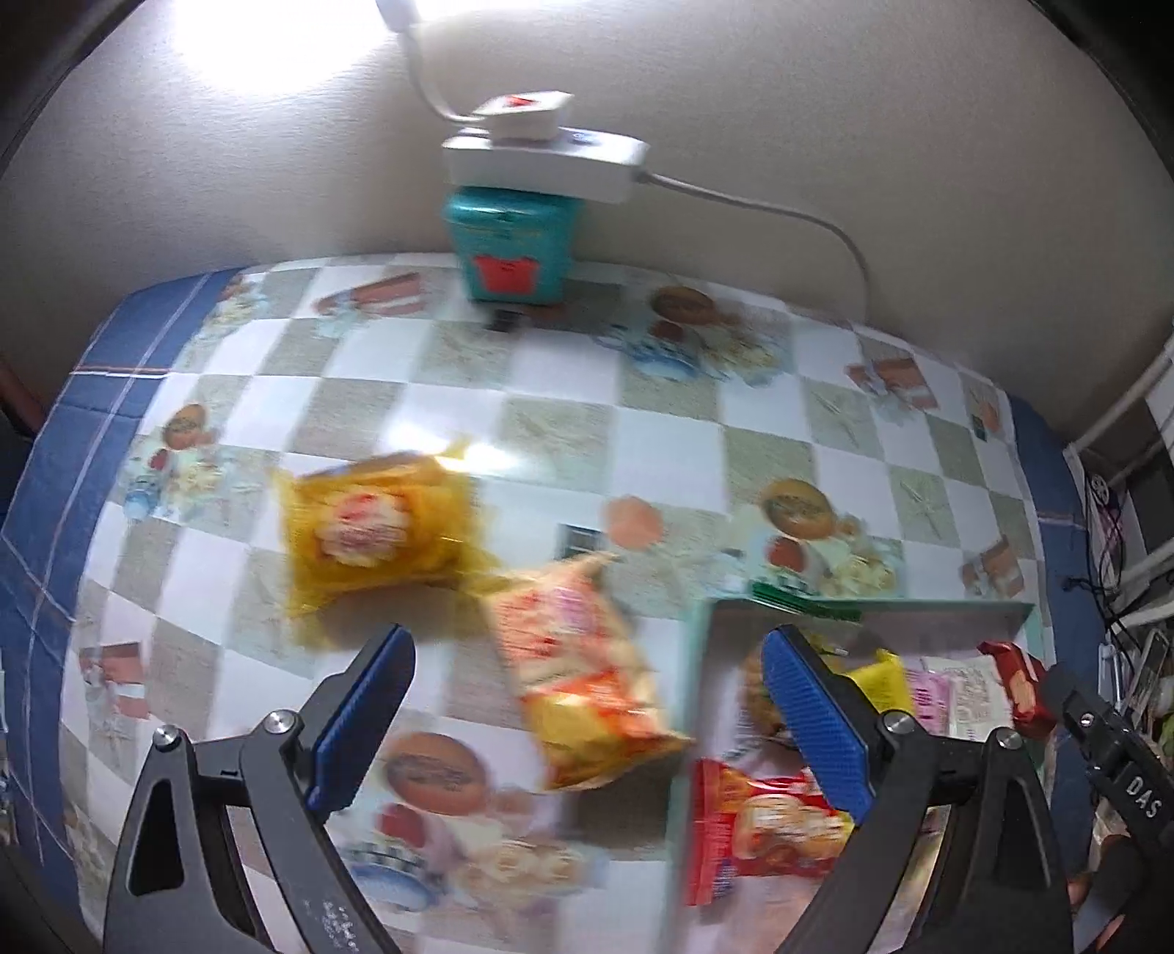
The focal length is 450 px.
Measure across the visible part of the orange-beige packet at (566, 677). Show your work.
Physical size ≈ 5.1 cm
Endpoints: (519, 698), (636, 647)
Apparent size = √((636 − 519)² + (698 − 647)²) = 128 px
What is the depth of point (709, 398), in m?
0.280
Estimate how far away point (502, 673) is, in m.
0.197
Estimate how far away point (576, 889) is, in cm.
15.2
